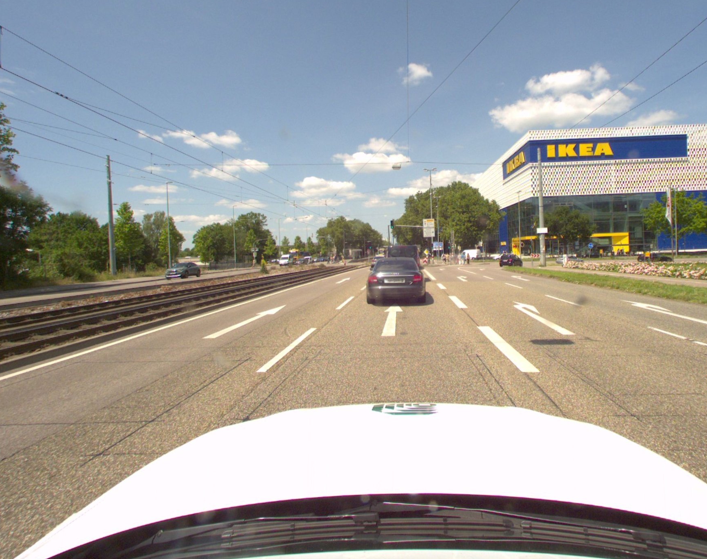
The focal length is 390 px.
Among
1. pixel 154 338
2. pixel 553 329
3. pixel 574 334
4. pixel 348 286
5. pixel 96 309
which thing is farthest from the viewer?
pixel 348 286

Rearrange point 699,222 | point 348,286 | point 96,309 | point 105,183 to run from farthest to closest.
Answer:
point 699,222 > point 105,183 > point 348,286 > point 96,309

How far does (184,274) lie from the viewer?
39010 mm

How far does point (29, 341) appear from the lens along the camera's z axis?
9579mm

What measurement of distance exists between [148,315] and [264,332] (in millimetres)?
4944

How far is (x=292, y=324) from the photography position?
9108 millimetres

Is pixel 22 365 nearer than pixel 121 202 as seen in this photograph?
Yes

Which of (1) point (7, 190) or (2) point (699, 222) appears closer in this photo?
(1) point (7, 190)

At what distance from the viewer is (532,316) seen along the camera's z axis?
29.4 feet

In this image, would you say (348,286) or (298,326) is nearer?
(298,326)

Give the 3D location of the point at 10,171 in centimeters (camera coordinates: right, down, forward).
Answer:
(-2131, -684, 2727)

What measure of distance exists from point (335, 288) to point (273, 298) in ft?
14.1

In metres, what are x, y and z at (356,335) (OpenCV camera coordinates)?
(0.12, 1.04, 7.62)

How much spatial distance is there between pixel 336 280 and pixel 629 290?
16143 mm

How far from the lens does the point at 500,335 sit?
279 inches

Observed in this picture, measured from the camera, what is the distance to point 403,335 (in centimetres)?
740

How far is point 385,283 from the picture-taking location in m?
11.5

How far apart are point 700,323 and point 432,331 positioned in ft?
18.6

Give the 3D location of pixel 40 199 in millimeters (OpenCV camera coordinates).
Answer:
(-22567, -5880, 31526)

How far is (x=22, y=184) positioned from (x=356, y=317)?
1297 inches

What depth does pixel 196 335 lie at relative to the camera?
8431 millimetres

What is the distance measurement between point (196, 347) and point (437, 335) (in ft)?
13.9

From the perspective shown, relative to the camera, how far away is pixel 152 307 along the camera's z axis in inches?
562
